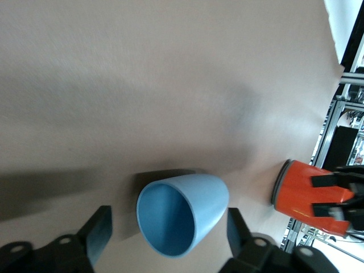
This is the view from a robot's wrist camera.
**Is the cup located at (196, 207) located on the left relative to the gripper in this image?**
no

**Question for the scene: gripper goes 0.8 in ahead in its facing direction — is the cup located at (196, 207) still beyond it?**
yes

